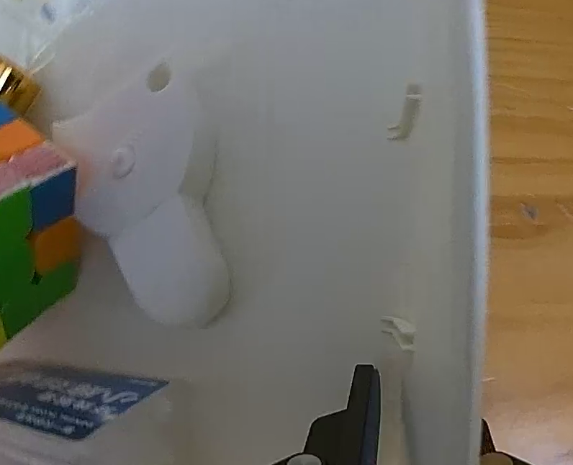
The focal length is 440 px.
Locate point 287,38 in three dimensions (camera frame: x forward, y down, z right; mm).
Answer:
(128, -59, -2)

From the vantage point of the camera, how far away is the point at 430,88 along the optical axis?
0.380 ft

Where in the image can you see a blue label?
(48, 418)

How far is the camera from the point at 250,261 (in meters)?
0.133

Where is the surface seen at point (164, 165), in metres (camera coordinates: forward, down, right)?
(0.133, -0.020, -0.038)

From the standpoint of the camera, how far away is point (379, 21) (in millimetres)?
123

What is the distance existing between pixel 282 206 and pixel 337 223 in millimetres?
17

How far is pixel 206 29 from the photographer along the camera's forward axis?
135 millimetres

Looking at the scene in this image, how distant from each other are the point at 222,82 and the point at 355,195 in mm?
55

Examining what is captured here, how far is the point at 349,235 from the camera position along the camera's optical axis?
4.82 inches

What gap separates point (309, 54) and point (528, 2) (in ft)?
0.353

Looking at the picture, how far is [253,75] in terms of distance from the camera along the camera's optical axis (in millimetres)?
131

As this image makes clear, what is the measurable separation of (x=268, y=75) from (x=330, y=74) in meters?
0.019

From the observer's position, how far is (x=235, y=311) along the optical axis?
134 mm

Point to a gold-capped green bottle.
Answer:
(1, 83)

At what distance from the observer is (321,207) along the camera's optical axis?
125 millimetres
